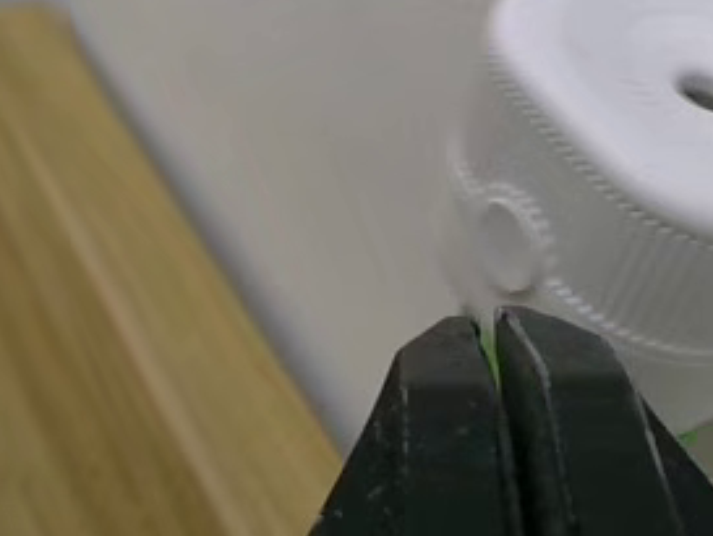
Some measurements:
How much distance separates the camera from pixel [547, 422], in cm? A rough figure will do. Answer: About 7 cm from the camera.
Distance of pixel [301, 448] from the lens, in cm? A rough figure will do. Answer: 37 cm, roughly.
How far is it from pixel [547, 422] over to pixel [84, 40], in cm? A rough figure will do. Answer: Around 50 cm.
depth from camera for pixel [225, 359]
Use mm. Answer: Roughly 398 mm from the viewpoint.
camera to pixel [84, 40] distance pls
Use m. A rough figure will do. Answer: 0.53 m, roughly.
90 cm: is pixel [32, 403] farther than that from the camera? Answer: No
